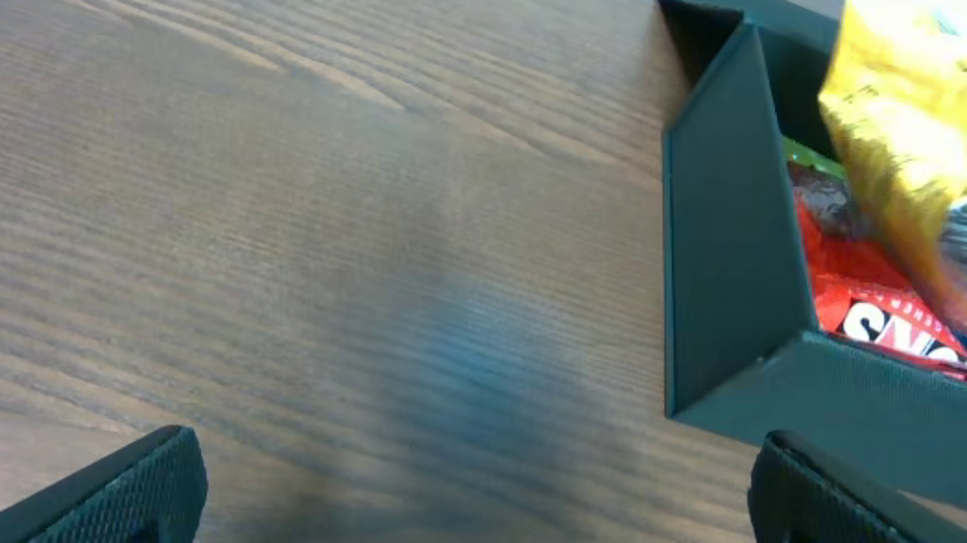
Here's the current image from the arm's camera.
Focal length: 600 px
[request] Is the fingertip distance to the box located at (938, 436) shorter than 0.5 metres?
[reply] yes
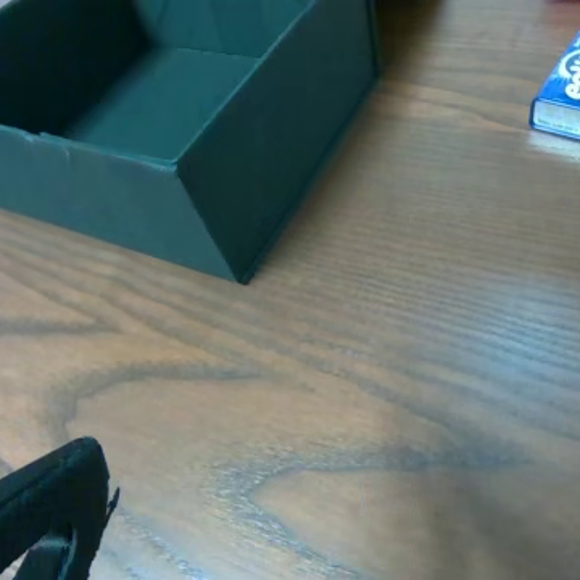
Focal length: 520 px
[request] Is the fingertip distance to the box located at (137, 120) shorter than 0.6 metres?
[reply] yes
